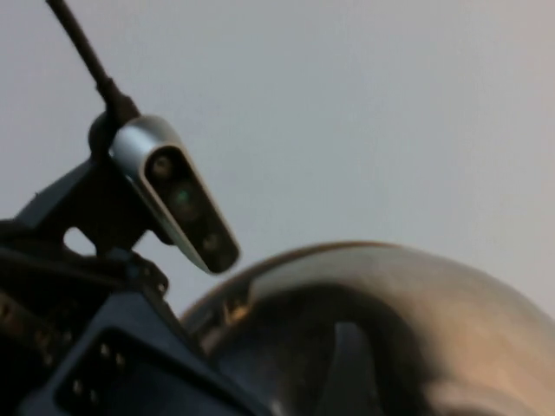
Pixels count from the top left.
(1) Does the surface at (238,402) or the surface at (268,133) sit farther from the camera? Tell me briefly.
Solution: Probably the surface at (268,133).
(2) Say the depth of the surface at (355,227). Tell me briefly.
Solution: Estimated at 47.5 cm.
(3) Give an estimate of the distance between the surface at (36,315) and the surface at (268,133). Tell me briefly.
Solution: roughly 34.7 cm
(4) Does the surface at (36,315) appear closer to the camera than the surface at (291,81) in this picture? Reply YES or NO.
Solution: YES
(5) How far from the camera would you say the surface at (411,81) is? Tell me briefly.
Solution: 44.2 cm.
